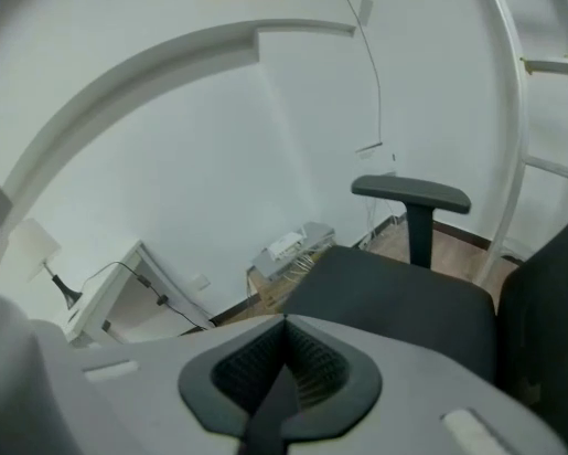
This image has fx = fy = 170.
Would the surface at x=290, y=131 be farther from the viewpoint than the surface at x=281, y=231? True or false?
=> false
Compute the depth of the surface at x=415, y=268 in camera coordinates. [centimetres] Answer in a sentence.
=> The surface at x=415, y=268 sits about 31.4 centimetres away.
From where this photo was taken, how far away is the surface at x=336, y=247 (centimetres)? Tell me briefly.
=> Depth: 45.1 centimetres.
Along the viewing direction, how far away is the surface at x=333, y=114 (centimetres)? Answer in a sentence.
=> It's roughly 82.4 centimetres from the lens.
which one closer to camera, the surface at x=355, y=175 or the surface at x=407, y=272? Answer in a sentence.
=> The surface at x=407, y=272 is closer to the camera.
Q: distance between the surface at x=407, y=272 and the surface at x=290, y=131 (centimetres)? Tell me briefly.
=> About 82.7 centimetres.
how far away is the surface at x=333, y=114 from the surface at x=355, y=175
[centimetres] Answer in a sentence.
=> It comes to 38.4 centimetres.
